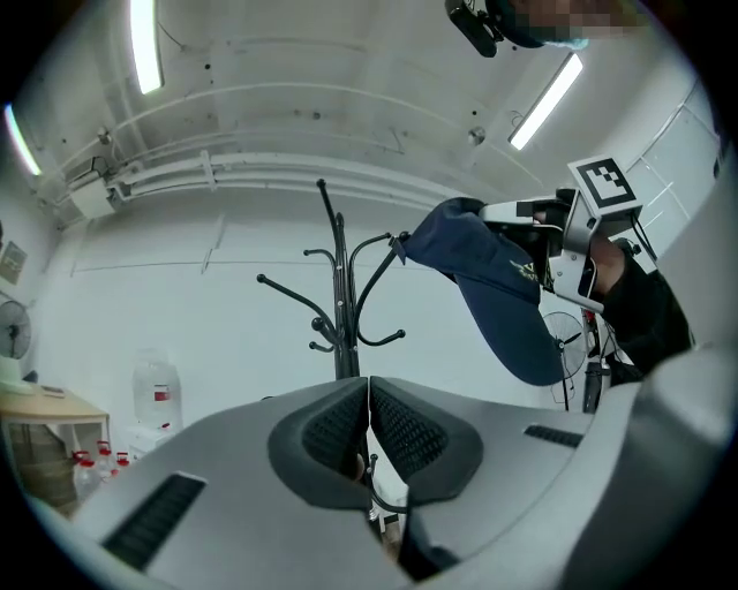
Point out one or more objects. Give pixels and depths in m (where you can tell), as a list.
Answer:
- stand (343, 312): 0.385 m
- cap (496, 287)

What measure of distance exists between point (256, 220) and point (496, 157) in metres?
3.294

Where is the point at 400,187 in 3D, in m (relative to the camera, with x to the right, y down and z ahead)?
(0.333, -1.044, 1.615)

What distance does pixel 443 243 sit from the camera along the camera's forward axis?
180mm

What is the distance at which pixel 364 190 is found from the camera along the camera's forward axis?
61.56 inches

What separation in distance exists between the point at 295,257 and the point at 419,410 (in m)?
1.604

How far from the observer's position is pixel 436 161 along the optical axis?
6.781 ft

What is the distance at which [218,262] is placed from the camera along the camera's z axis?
1262 mm

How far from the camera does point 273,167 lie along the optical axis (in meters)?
1.242

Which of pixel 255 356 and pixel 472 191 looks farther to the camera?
pixel 472 191

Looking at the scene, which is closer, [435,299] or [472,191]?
[435,299]

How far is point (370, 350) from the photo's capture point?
1.303 meters

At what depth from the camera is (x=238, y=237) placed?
1.409 metres

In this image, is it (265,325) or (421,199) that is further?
(421,199)

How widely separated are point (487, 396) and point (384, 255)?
175.6 centimetres

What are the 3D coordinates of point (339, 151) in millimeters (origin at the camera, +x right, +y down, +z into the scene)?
(-343, -1677, 1780)

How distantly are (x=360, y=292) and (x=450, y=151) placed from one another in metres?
2.479

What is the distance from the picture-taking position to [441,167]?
1.993 metres
